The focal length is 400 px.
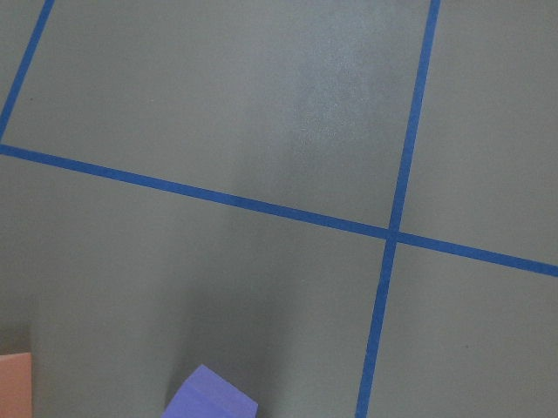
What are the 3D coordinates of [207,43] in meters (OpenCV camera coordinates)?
(-0.072, -0.165, 0.405)

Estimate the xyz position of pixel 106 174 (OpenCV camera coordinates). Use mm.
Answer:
(-165, -32, 386)

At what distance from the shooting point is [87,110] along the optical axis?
0.398 m

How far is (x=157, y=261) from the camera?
0.370 meters

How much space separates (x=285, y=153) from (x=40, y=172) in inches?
9.38

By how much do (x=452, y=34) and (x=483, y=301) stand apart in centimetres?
25.8

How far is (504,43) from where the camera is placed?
39.3cm

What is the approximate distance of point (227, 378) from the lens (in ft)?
1.153

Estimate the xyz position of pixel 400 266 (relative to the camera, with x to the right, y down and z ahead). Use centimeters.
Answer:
(10.9, 5.4, 36.2)

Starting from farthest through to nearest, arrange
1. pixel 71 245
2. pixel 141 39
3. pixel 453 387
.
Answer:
pixel 141 39, pixel 71 245, pixel 453 387

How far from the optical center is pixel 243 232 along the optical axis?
0.372 metres

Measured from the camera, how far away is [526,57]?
390 millimetres

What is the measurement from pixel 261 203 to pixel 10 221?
0.241m

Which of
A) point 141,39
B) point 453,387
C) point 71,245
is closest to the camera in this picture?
point 453,387

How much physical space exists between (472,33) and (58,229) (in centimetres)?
44.3

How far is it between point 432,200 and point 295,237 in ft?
0.428

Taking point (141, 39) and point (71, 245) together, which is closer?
point (71, 245)

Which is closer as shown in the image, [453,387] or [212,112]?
[453,387]

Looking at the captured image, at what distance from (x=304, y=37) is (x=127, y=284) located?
0.294 metres

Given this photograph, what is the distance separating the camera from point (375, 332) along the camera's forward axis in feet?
1.159

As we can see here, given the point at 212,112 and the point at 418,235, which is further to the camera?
the point at 212,112

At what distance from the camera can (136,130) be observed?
1.288 feet

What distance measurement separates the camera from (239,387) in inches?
13.76
